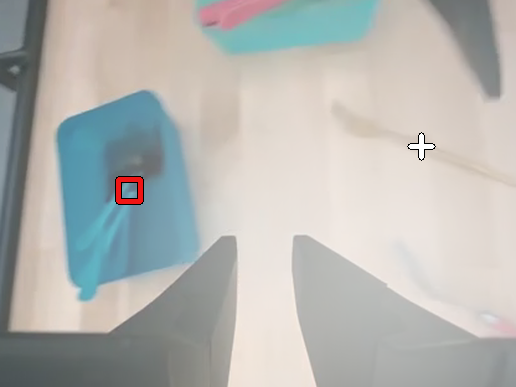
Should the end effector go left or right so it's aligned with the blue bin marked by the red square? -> left
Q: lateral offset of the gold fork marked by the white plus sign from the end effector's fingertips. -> 0.178 m to the right
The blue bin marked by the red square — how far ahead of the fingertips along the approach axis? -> 0.314 m
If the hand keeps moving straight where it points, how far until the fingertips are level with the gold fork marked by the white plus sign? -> 0.280 m
